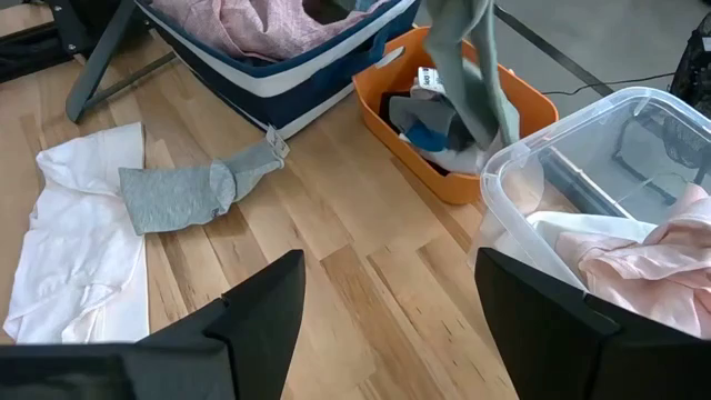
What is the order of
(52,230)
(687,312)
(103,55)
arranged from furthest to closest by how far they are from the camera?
(103,55) → (52,230) → (687,312)

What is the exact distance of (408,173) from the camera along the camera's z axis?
0.427 m

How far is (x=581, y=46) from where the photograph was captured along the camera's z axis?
71.65 inches

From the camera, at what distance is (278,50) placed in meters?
0.371

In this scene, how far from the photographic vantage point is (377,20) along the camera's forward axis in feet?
1.240

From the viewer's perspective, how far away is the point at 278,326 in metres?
0.079

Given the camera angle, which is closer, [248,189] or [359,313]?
[359,313]

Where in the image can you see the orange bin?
(467, 177)

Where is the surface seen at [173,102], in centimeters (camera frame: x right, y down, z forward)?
(-25.8, -13.5, 48.7)

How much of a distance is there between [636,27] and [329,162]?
2.265 meters

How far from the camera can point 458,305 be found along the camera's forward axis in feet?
1.151

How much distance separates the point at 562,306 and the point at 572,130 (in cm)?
24.9

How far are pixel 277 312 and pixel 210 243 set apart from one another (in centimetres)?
33.9

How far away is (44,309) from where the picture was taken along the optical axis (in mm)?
345

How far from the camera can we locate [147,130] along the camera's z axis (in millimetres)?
464

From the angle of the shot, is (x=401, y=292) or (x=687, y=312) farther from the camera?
(x=401, y=292)

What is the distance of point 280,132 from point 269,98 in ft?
0.217

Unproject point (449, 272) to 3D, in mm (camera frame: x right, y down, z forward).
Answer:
(89, 73, 367)
